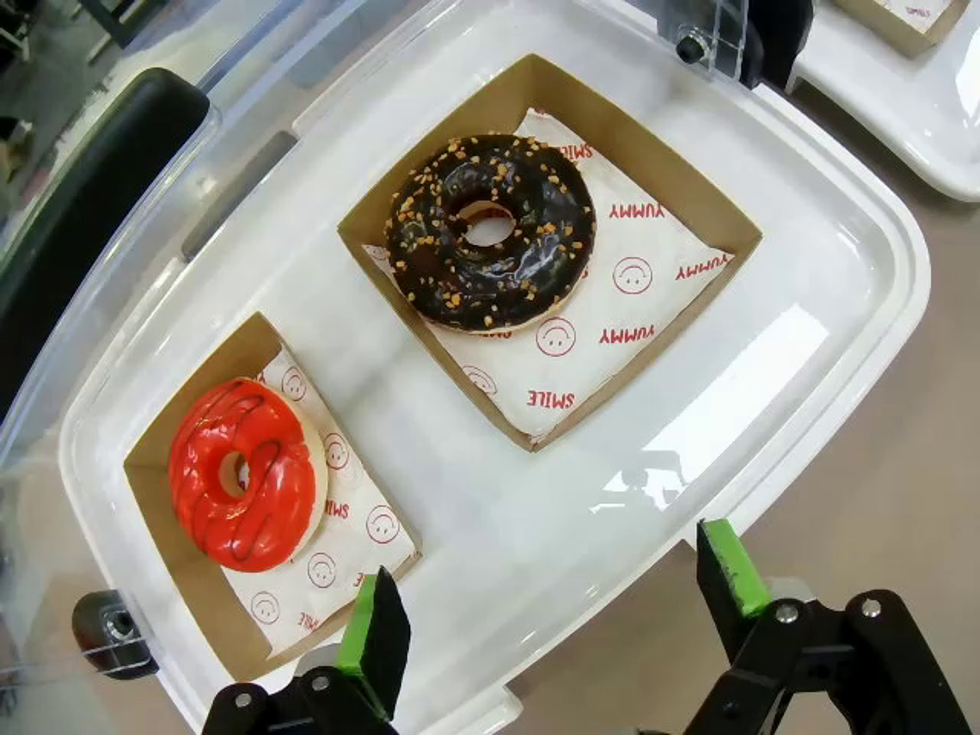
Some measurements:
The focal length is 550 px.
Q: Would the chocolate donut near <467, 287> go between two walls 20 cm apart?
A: Yep
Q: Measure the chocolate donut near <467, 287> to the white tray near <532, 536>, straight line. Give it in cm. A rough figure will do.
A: 11 cm
